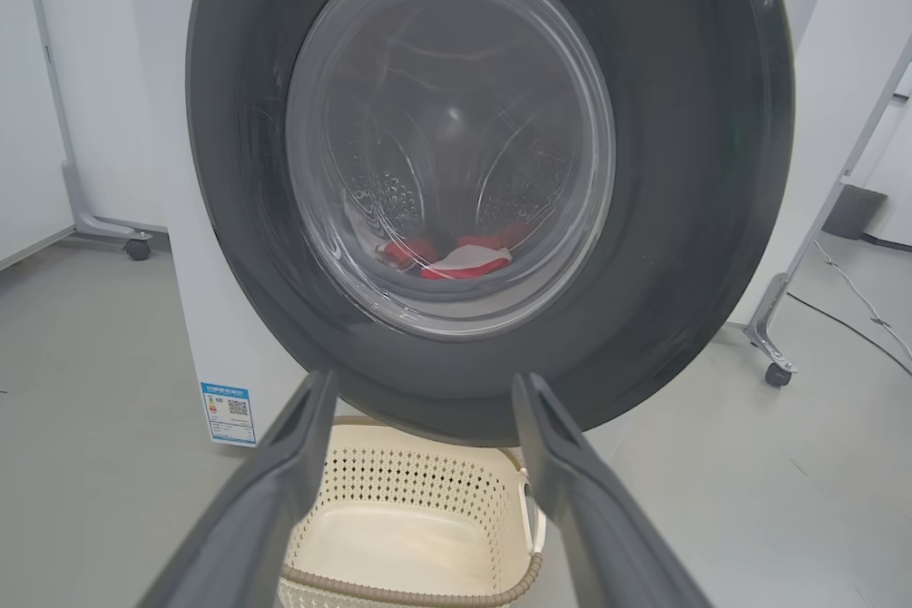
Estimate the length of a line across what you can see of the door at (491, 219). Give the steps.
Real span ≈ 45.4 cm
Endpoints: (211, 219), (775, 219)
Apparent span = 775 − 211 = 564 px
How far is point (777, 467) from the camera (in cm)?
83.0
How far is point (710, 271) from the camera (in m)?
0.270
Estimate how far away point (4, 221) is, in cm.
91.5
